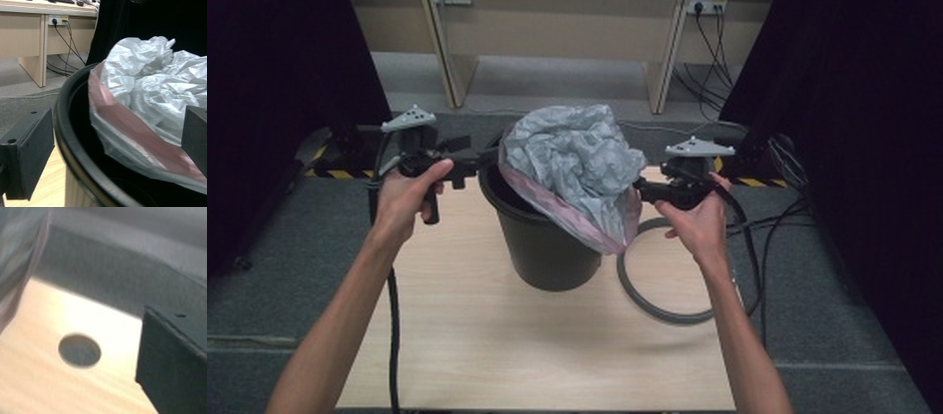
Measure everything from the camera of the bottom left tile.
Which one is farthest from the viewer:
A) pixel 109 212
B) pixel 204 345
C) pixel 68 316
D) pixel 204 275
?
pixel 109 212

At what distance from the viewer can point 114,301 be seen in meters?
1.435

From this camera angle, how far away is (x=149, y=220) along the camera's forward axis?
1.924 metres

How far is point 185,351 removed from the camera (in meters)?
0.088

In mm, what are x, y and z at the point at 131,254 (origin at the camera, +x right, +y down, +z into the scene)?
(119, -254, 1679)

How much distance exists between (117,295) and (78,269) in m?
0.204

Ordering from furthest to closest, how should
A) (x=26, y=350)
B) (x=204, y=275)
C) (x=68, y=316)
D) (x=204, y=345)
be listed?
(x=204, y=275) → (x=68, y=316) → (x=26, y=350) → (x=204, y=345)

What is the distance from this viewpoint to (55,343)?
0.419 metres

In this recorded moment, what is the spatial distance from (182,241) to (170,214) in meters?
0.246

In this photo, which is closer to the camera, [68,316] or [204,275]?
[68,316]

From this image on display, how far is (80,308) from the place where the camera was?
469mm

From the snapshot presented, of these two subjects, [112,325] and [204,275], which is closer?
[112,325]

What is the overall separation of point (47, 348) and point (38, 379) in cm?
4.4

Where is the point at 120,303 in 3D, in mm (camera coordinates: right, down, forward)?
(58, -29, 1434)

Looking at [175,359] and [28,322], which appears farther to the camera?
[28,322]

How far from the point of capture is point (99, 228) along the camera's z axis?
1778 mm

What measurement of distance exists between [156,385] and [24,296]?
14.98 inches

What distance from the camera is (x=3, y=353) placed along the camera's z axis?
0.390m

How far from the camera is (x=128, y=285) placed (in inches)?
59.95

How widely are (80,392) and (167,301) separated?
3.815 ft

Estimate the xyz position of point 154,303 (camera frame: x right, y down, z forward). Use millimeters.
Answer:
(189, -29, 1478)

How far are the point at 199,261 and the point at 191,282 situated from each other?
17.2 cm

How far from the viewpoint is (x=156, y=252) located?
1.724 m
